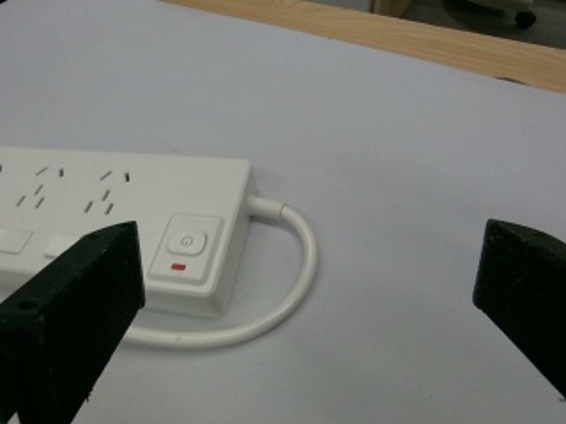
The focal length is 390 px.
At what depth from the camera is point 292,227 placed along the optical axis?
0.711 ft

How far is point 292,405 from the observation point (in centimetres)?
16.1

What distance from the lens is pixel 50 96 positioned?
12.68 inches

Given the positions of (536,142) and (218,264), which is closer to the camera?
(218,264)

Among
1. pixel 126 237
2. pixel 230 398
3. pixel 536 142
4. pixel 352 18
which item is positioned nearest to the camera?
pixel 126 237

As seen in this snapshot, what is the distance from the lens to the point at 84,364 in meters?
0.068

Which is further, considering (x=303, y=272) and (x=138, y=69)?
(x=138, y=69)

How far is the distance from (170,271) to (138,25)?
0.318 m

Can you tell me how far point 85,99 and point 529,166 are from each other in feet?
1.075

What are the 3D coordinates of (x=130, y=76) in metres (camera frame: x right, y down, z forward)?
(-0.132, -0.117, 0.329)

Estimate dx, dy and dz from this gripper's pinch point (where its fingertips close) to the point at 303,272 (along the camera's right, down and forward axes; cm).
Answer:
(0.4, 2.4, 8.0)

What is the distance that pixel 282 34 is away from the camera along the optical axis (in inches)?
13.81

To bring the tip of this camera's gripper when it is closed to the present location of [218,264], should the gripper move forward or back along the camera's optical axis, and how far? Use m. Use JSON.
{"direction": "forward", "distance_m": 0.064}

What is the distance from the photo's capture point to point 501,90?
27.5 cm

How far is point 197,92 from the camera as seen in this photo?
30.5 centimetres

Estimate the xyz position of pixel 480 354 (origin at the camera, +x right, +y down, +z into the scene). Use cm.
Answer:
(8.6, 6.2, 16.8)

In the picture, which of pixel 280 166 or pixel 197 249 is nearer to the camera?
pixel 197 249

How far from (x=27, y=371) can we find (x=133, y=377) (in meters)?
0.128

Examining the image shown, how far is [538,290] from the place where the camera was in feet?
0.260

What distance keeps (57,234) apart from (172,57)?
211 mm

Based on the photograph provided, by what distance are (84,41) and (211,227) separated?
0.306 meters

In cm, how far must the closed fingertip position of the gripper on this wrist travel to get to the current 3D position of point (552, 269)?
5.9

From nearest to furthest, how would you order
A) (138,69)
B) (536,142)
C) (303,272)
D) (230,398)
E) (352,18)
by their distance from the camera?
1. (230,398)
2. (303,272)
3. (536,142)
4. (138,69)
5. (352,18)

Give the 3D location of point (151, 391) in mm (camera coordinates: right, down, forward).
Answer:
(-59, 80, 169)

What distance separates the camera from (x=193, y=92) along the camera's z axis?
1.002 feet

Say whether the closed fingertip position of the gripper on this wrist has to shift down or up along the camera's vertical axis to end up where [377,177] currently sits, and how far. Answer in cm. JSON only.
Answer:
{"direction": "up", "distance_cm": 2.7}

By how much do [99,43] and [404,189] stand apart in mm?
328
